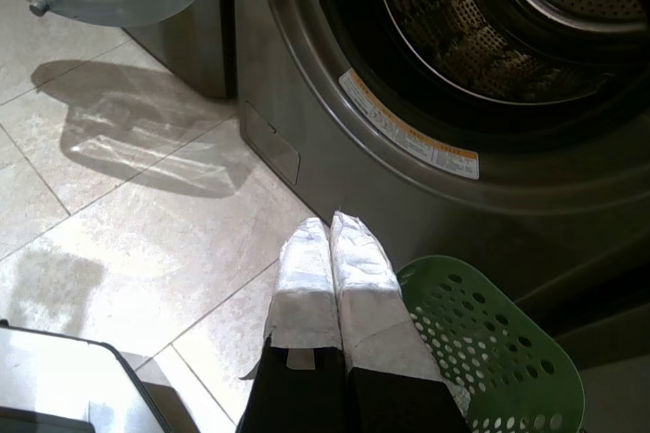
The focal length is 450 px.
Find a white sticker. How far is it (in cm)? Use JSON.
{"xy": [455, 159], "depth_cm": 59.0}
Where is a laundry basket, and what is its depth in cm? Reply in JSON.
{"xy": [500, 358], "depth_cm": 63.2}
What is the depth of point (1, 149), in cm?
94.9
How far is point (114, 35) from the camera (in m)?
1.114
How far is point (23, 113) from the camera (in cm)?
99.1
